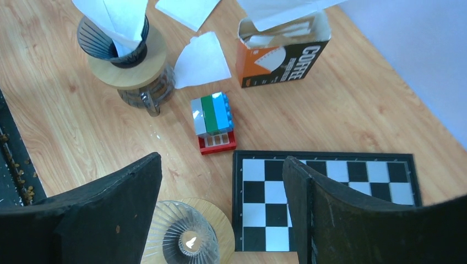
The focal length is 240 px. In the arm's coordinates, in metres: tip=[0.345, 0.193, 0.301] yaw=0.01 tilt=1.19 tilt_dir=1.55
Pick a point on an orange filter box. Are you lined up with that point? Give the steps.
Orange filter box: at (279, 51)
Where the gripper would land if lowered vertically: (215, 189)
Error right in the image ≈ 0.095 m
Error up in the image ≈ 0.205 m
Image right, in the arm's axes = (cos(yaw), sin(yaw)) = (cos(0.01), sin(0.01)) = (1.000, 0.010)
Image up, in the arm's axes = (-sin(yaw), cos(yaw)) = (-0.010, 1.000)
Move = error right × image right + error up × image up = 0.095 × (1.000, 0.010) + 0.205 × (-0.010, 1.000) = (0.093, 0.206) m
New position = tip + move = (0.345, 0.193) + (0.093, 0.206) = (0.438, 0.399) m
Distance to move = √(0.093² + 0.206²) = 0.226 m
Lined up (within 0.02 m)? 0.226 ≥ 0.02, so no
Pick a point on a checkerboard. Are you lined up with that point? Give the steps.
Checkerboard: at (380, 174)
Where the gripper would land if lowered vertically: (215, 189)
Error right in the image ≈ 0.280 m
Error up in the image ≈ 0.022 m
Image right, in the arm's axes = (cos(yaw), sin(yaw)) = (cos(0.01), sin(0.01)) = (1.000, 0.010)
Image up, in the arm's axes = (-sin(yaw), cos(yaw)) = (-0.010, 1.000)
Move = error right × image right + error up × image up = 0.280 × (1.000, 0.010) + 0.022 × (-0.010, 1.000) = (0.280, 0.025) m
New position = tip + move = (0.345, 0.193) + (0.280, 0.025) = (0.625, 0.218) m
Distance to move = √(0.280² + 0.025²) = 0.281 m
Lined up (within 0.02 m)? 0.281 ≥ 0.02, so no
